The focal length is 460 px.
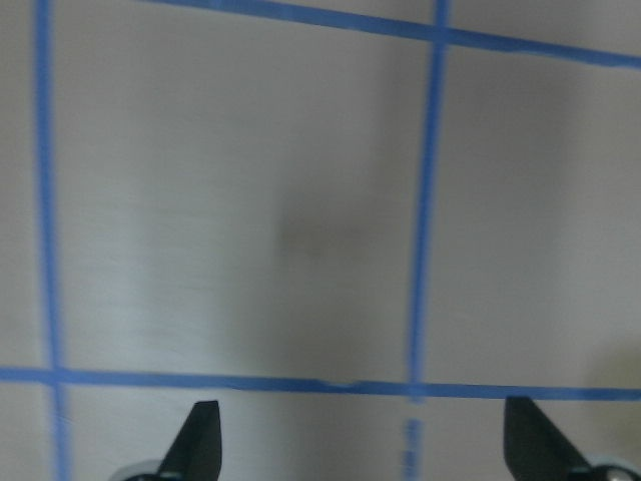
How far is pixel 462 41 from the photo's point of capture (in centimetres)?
30.0

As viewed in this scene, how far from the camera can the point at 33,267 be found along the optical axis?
0.29 meters

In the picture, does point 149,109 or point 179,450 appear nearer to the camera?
point 179,450

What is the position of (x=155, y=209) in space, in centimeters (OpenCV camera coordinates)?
(-10.6, -2.1, 29.5)

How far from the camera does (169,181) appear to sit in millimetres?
293

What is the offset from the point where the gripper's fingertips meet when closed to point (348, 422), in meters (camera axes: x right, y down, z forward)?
(0.005, 0.070, 0.169)

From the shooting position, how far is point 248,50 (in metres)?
0.29

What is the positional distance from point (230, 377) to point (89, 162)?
0.17 metres

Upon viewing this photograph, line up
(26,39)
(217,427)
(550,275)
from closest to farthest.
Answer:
(217,427) < (26,39) < (550,275)

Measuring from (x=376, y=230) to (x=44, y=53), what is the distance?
229 mm

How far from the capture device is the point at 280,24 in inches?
11.28

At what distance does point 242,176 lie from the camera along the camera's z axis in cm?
29.7

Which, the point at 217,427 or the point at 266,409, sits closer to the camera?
the point at 217,427

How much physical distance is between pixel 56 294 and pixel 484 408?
30.3cm

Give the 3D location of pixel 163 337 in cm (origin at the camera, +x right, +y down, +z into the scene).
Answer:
(-10.5, 6.3, 30.7)

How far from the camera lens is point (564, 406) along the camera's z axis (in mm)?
345

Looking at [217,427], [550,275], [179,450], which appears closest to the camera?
[179,450]

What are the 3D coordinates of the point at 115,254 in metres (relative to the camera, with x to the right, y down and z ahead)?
(-0.132, 0.007, 0.296)

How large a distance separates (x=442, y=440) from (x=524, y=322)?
0.10 m

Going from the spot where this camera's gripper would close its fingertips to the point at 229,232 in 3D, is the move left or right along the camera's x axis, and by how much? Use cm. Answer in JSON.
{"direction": "left", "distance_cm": 7.3}

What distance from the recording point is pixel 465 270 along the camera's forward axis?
0.32 m

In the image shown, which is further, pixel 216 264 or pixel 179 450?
pixel 216 264

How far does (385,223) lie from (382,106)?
0.08 metres

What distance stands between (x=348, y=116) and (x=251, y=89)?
0.206 ft

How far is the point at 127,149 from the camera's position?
0.29 meters

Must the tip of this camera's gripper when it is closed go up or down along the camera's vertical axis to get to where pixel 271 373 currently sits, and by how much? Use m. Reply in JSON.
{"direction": "down", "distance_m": 0.032}

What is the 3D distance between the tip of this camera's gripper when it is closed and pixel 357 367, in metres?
0.17
